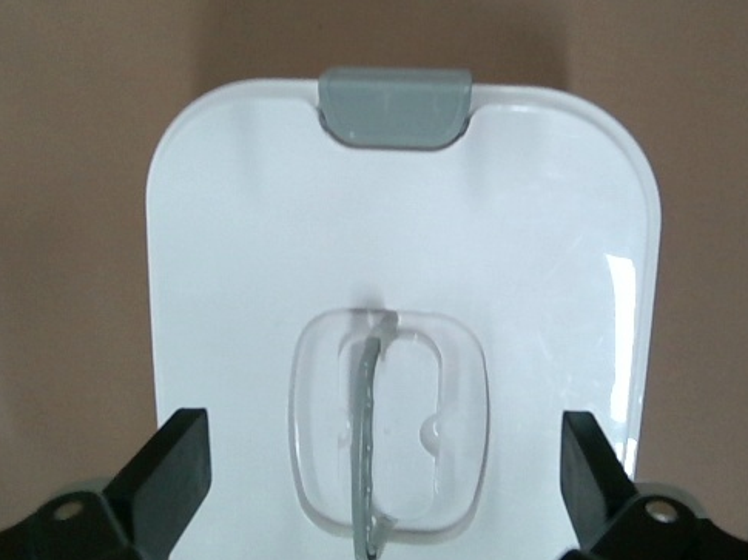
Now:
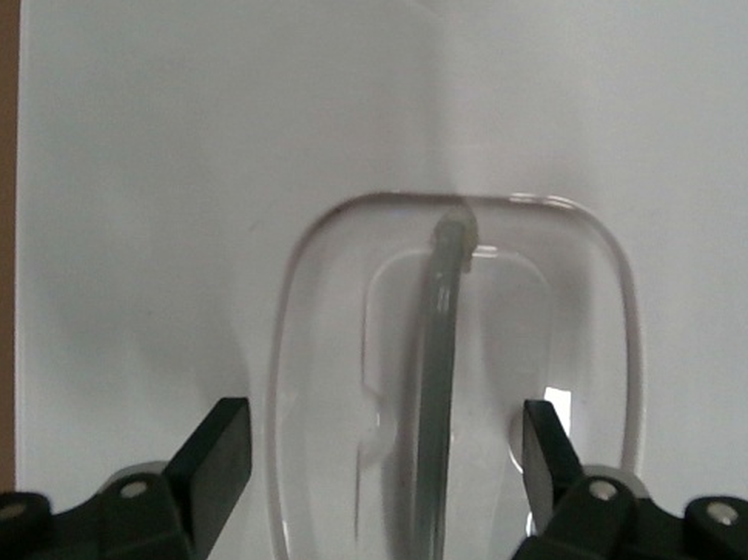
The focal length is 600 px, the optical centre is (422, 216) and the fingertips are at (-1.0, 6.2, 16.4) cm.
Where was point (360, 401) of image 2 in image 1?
[338, 413]
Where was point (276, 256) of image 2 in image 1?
[290, 339]
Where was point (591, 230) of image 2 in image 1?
[462, 328]
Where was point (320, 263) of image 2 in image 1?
[314, 340]
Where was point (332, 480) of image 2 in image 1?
[325, 453]
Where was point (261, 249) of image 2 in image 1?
[281, 335]
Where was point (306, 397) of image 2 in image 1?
[310, 411]
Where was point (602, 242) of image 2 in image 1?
[468, 335]
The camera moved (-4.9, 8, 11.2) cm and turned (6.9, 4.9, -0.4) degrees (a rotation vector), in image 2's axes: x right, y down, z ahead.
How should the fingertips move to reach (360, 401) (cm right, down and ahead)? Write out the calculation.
In image 1: (338, 413)
Lens distortion: small
With the camera's turn undone = (338, 413) rotated by (-6.9, -4.9, 0.4) degrees = (278, 500)
Disparity in y = 500 − 401 = 99 px
Pixels from centre = 500 − 216 = 284 px
Depth = (focal length × move down − pixels from centre × move ahead) / disparity = (600 × 8 − 284 × 11.2) / 99 = (4800 − 3180.8) / 99 = 1619.2 / 99 = 16.4 cm
Right of the camera = (x − centre x) × depth / focal length = (360 − 422) × 16.4 / 600 = -1.7 cm
Down from the camera = (y − centre y) × depth / focal length = (401 − 216) × 16.4 / 600 = 5.1 cm
Offset = (right, down, depth) − fingertips = (-1.7, 5.1, 16.4) − (-1.0, 6.2, 16.4) = (-0.7, -1.1, 0.0) cm
Between the fingers? maybe
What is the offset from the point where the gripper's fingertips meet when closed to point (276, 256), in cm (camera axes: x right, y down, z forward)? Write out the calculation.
In image 1: (290, 339)
Lens distortion: small
With the camera's turn undone = (290, 339) rotated by (-6.9, -4.9, 0.4) degrees = (228, 419)
Disparity in y = 419 − 256 = 163 px
Pixels from centre = 419 − 216 = 203 px
Depth = (focal length × move down − pixels from centre × move ahead) / disparity = (600 × 8 − 203 × 11.2) / 163 = (4800 − 2273.6) / 163 = 2526.4 / 163 = 15.5 cm
Right of the camera = (x − centre x) × depth / focal length = (276 − 422) × 15.5 / 600 = -3.8 cm
Down from the camera = (y − centre y) × depth / focal length = (256 − 216) × 15.5 / 600 = 1.0 cm
Offset = (right, down, depth) − fingertips = (-3.8, 1.0, 15.5) − (-1.0, 6.2, 16.4) = (-2.8, -5.2, -0.9) cm
Between the fingers? no
